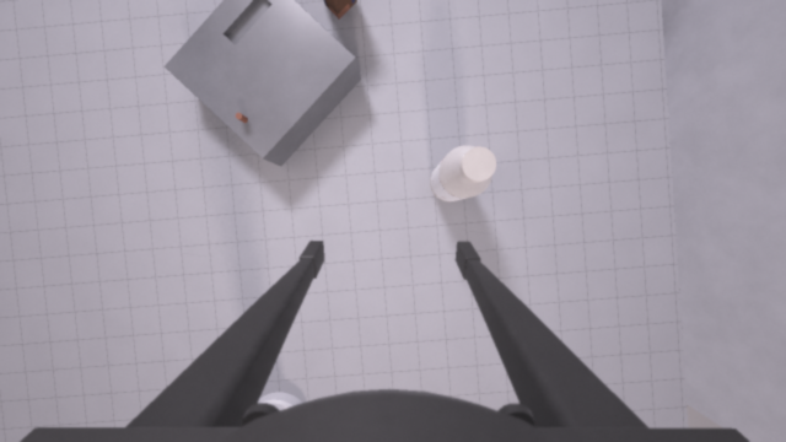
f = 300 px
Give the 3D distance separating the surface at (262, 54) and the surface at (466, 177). approx. 11.2 in
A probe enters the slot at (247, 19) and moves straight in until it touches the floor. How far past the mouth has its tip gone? approx. 0.3 in
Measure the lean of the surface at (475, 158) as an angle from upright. approx. 90 degrees
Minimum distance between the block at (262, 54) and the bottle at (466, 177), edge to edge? approx. 6.2 in
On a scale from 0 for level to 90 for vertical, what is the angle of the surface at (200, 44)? approx. 0 degrees
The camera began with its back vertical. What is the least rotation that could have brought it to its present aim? approx. 89 degrees
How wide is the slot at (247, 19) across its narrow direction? approx. 0.8 in
